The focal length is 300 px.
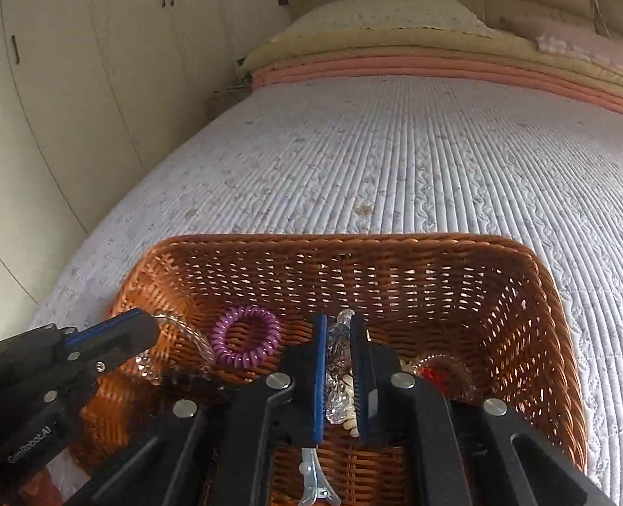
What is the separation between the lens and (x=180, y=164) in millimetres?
518

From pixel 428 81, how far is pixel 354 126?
16.15 inches

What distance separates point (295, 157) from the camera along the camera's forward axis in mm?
431

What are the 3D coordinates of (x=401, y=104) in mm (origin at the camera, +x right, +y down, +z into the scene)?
(183, -313, 553)

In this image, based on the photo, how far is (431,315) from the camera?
186mm

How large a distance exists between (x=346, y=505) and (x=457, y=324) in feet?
0.45

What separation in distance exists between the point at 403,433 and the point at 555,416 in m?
0.09

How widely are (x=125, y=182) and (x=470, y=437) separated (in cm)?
139.4

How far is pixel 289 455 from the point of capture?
145 mm

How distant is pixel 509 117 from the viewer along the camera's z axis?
45.7 cm

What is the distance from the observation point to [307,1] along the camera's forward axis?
3.628 feet

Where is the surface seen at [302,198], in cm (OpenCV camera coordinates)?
(-1.0, -6.3, 34.6)

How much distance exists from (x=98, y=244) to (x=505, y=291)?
506 mm

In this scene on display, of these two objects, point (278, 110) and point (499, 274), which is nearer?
point (499, 274)

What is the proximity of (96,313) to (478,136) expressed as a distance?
59.2 cm

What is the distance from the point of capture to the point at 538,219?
9.92 inches

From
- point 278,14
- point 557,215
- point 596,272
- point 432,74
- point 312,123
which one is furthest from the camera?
point 278,14

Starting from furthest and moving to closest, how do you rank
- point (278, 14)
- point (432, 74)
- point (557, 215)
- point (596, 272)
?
point (278, 14) → point (432, 74) → point (557, 215) → point (596, 272)

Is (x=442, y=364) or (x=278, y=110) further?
(x=278, y=110)

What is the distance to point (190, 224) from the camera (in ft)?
1.17

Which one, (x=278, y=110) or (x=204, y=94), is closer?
(x=278, y=110)

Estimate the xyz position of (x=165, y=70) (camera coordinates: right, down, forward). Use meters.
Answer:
(-0.741, -0.891, 1.152)

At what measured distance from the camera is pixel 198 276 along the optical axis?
23.1 cm
